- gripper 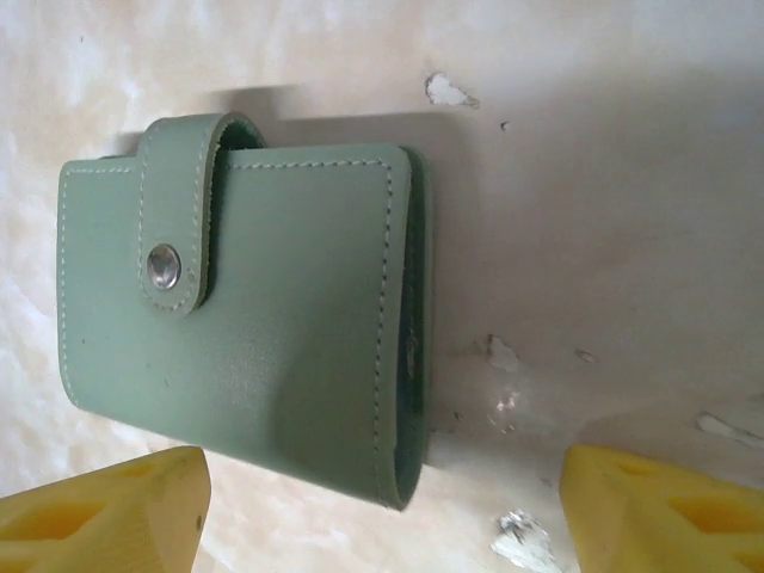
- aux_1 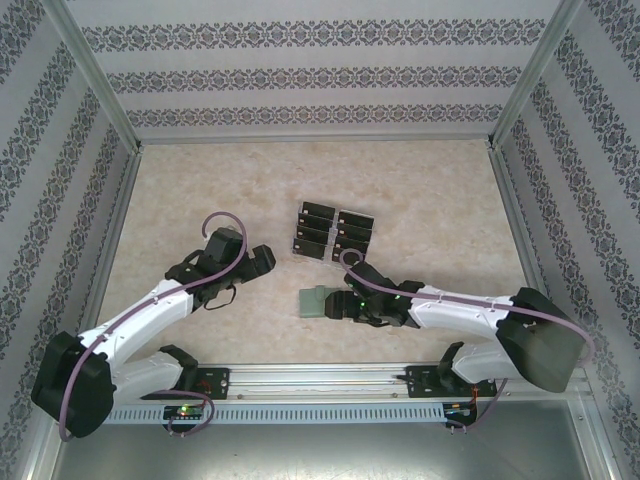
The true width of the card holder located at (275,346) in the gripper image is 0.071 m.
